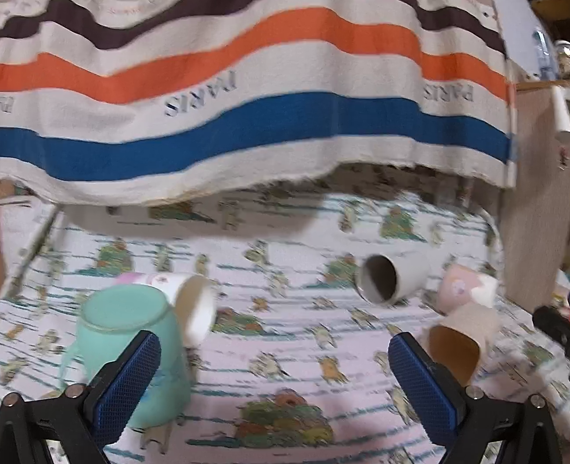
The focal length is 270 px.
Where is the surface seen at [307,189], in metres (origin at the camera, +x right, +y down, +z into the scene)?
(0.037, -0.070, 0.442)

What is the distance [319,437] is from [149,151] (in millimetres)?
390

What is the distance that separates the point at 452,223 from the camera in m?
0.487

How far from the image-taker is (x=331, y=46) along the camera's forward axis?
30.9 centimetres

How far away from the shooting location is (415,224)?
472 mm

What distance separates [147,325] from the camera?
149mm

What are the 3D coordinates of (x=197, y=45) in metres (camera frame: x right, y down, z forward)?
(-0.131, -0.296, 0.333)

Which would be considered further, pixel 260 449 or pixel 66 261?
pixel 66 261

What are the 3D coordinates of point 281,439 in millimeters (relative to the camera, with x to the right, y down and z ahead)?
(-1, 152, 157)

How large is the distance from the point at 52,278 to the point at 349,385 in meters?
0.483

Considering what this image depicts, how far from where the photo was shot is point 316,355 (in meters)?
0.266

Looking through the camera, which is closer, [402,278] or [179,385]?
[179,385]

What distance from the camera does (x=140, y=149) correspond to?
33.4cm

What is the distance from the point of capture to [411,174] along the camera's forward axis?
0.625m

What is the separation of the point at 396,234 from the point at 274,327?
0.289m

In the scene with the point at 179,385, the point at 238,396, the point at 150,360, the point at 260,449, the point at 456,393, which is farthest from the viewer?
the point at 238,396

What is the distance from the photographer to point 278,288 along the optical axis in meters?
0.421

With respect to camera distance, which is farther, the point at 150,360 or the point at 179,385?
the point at 179,385

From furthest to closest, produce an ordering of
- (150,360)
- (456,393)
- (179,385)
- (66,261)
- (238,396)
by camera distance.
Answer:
(66,261) > (238,396) > (179,385) > (150,360) > (456,393)

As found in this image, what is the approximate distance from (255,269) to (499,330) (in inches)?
14.56

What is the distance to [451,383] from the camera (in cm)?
6.4

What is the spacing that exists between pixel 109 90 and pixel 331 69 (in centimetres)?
34.3

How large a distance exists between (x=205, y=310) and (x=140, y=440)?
0.173m
